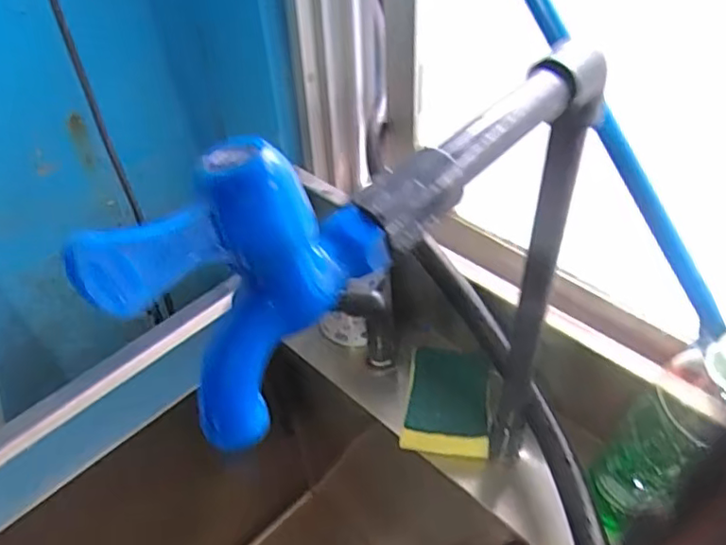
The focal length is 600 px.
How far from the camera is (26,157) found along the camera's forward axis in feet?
1.878

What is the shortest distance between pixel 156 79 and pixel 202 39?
0.111m

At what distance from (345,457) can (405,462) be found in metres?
0.083

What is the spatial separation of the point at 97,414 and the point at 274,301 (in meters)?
0.461

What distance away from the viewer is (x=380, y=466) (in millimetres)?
832

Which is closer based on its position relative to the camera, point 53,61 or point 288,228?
point 288,228

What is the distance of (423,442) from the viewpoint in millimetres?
507

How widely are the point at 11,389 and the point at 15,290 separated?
134 mm

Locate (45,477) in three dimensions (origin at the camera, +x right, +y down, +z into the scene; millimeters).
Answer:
(-276, 178, 517)

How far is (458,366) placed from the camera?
55.6 centimetres

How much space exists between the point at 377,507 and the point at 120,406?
41.5 centimetres

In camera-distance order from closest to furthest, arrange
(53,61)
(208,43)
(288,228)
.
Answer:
(288,228)
(53,61)
(208,43)

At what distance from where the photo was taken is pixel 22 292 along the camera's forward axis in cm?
66.7

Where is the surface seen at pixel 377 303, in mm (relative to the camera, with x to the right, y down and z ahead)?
(13, 27, 525)

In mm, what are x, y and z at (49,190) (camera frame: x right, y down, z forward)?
(-324, -84, 614)

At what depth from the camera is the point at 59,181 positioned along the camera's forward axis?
614 millimetres

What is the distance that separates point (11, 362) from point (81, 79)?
1.191 feet

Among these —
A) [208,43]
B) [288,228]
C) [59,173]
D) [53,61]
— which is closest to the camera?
[288,228]

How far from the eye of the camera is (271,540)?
0.824 m

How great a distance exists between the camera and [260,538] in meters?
0.792

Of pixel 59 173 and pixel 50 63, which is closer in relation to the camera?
pixel 50 63

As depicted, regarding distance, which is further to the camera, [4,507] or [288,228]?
[4,507]

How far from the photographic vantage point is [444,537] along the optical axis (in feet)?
2.633
